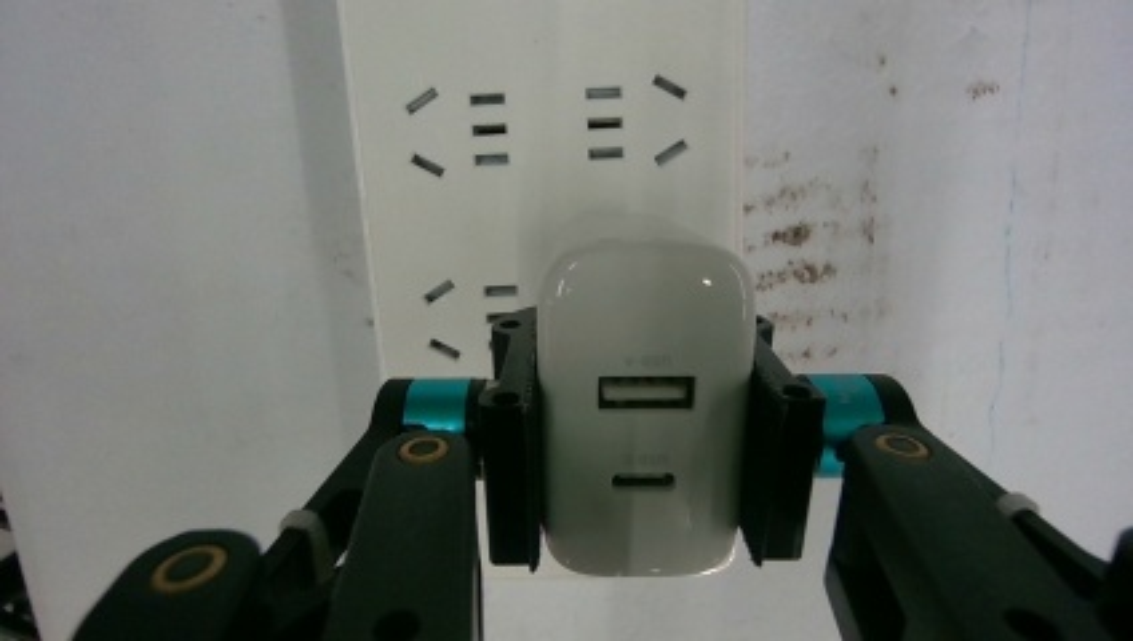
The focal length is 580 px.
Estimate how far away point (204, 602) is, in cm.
4.9
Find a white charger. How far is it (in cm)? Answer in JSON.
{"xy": [648, 311], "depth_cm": 8.2}
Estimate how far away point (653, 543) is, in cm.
9.0
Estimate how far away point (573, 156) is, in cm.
12.9
